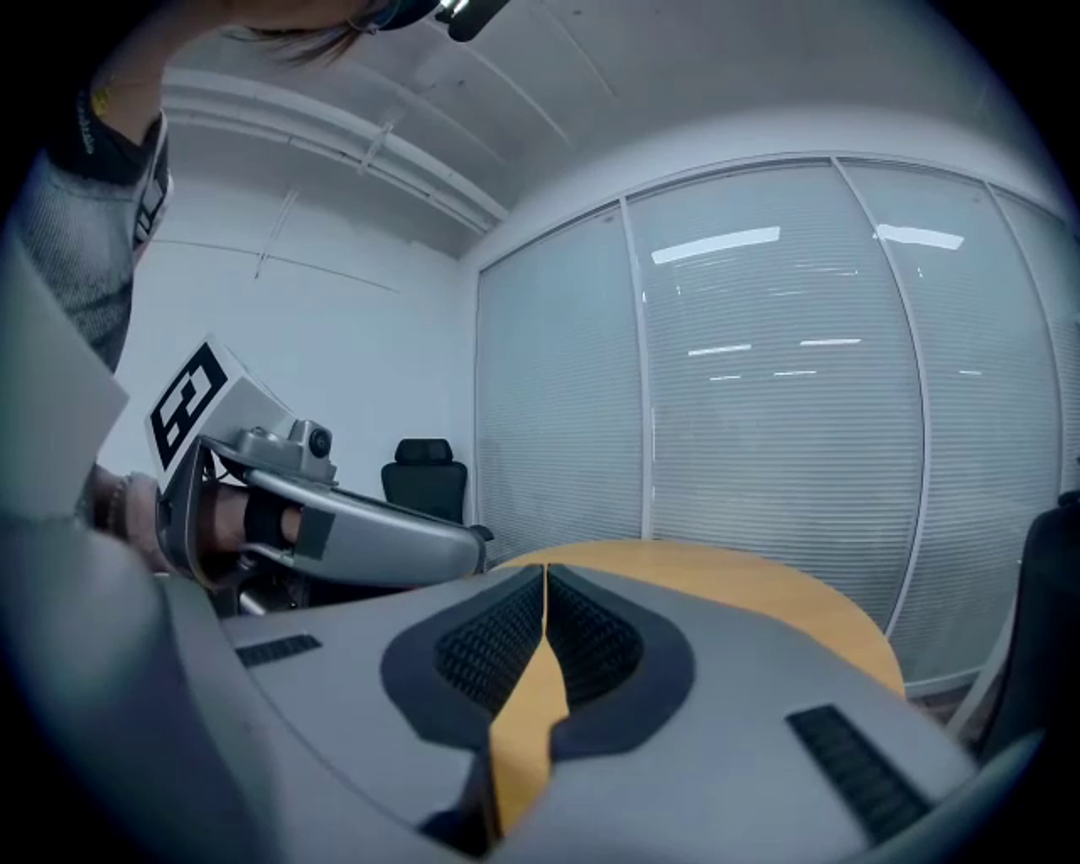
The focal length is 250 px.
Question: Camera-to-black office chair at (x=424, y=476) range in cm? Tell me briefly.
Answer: Depth: 146.5 cm.

